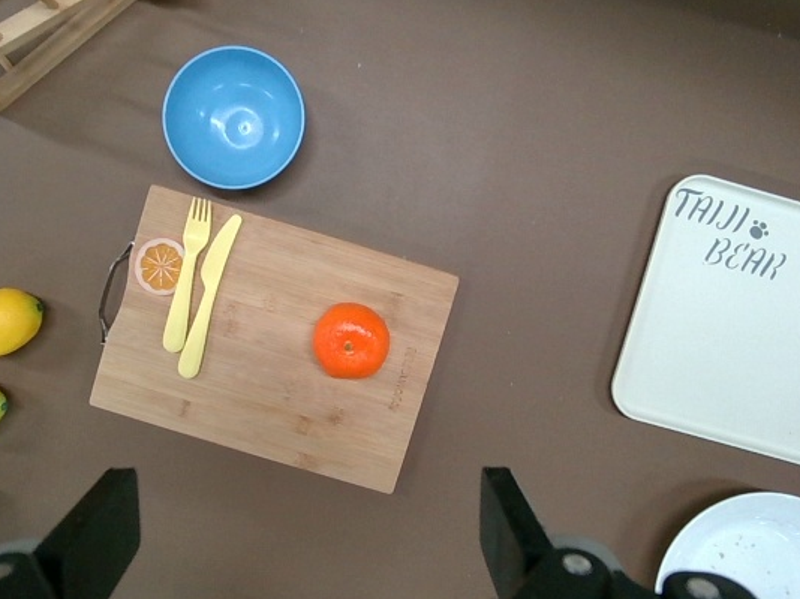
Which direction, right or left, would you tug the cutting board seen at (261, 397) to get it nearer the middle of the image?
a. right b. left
a. right
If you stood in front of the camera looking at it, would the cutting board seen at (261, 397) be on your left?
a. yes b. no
b. no
